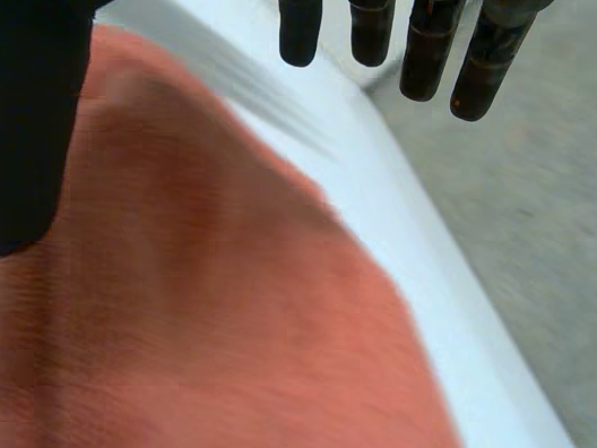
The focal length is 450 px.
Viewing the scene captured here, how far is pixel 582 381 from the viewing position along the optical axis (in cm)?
51.7

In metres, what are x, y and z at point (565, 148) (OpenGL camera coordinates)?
(0.351, 0.099, -0.592)

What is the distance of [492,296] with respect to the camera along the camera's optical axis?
1.969ft

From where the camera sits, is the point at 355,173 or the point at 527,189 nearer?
the point at 355,173

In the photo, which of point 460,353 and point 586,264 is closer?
point 460,353

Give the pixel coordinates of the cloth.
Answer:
(209, 337)

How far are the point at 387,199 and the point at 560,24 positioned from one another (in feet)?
1.333

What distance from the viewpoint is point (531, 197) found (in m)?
0.603

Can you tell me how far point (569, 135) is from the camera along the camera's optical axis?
1.946 ft

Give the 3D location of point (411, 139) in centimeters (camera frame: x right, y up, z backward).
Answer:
(18.6, 14.0, -74.5)

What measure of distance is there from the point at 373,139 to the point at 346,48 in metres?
0.198

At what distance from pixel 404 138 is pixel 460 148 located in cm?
10.2

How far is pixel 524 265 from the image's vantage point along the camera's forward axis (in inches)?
23.13

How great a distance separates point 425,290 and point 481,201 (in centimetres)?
28.8

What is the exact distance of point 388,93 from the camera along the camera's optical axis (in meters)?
0.802

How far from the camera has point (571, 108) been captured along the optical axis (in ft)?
1.972

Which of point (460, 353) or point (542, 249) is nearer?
point (460, 353)

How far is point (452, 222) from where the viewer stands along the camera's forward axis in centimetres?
66.3
